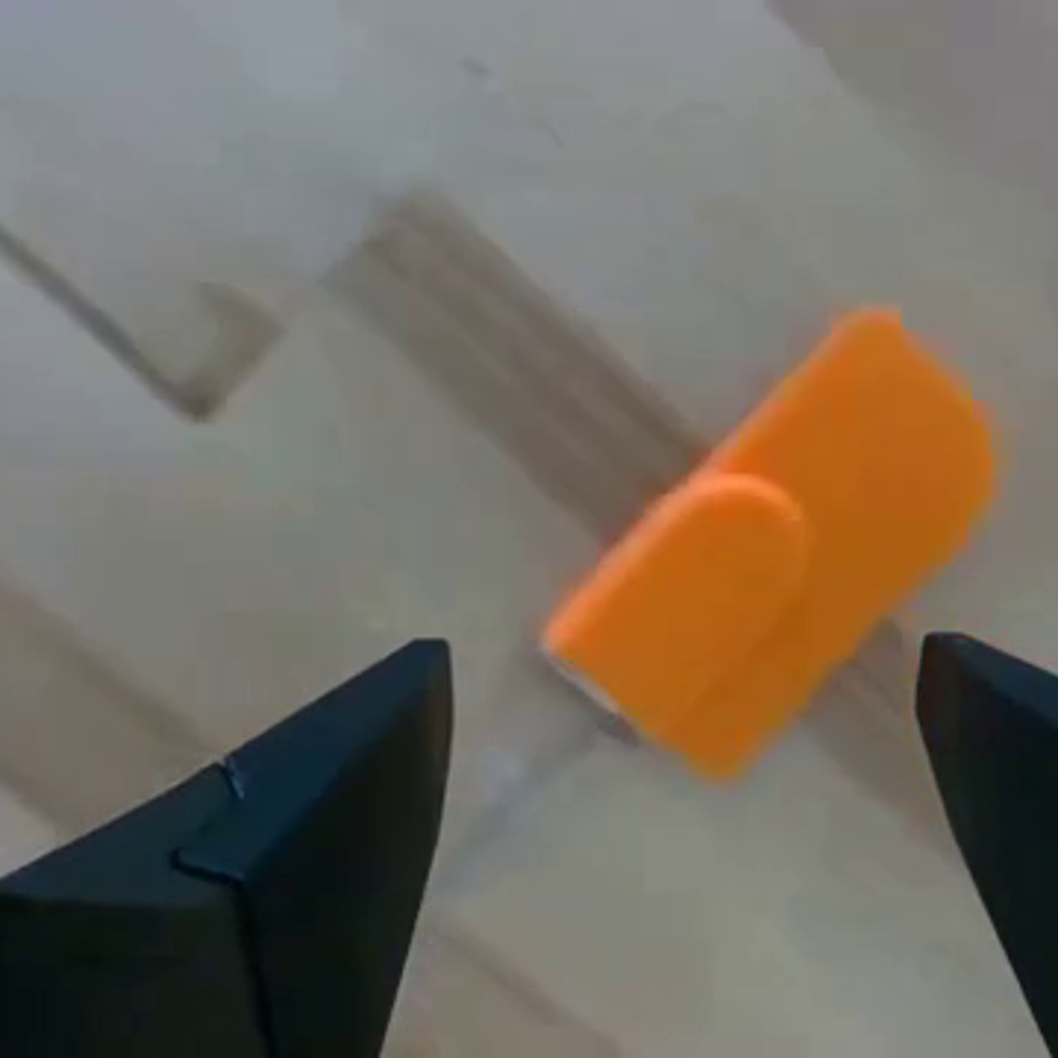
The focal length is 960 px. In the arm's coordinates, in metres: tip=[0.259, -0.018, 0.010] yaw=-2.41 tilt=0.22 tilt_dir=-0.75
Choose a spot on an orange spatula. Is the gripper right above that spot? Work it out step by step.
Orange spatula: at (774, 553)
Where the gripper would land: (698, 648)
Offset right in the image ~ 0.009 m
Offset up in the image ~ 0.012 m
Image right, in the arm's axes = (cos(yaw), sin(yaw)) = (cos(-2.41), sin(-2.41)) = (-0.744, -0.668)
Image up, in the arm's axes = (-sin(yaw), cos(yaw)) = (0.668, -0.744)
Move = offset right * image right + offset up * image up = 0.009 * (-0.744, -0.668) + 0.012 * (0.668, -0.744) = (0.001, -0.015) m
New position = tip + move = (0.259, -0.018) + (0.001, -0.015) = (0.260, -0.033) m
Distance to move = sqrt(0.001**2 + (-0.015)**2) = 0.015 m
Lined up (within 0.02 m)? 0.015 < 0.02, so yes
